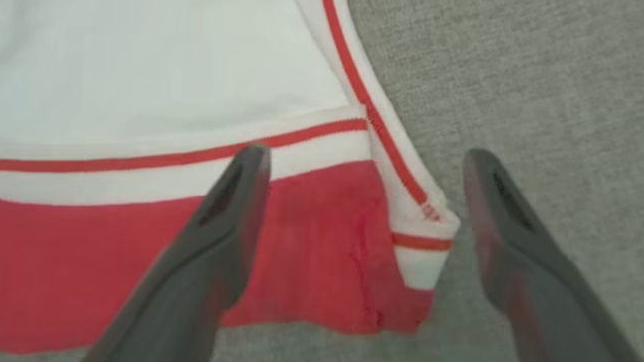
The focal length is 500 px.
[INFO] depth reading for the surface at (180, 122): 6.1 inches.
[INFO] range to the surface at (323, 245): 5.5 inches.
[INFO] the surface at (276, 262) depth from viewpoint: 5.7 inches.
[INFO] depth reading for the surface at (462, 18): 5.5 inches.
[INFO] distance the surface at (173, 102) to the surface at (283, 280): 2.5 inches.
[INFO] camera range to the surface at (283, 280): 5.7 inches.
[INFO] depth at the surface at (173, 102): 6.1 inches.
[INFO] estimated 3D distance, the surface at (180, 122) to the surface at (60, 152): 1.6 inches.
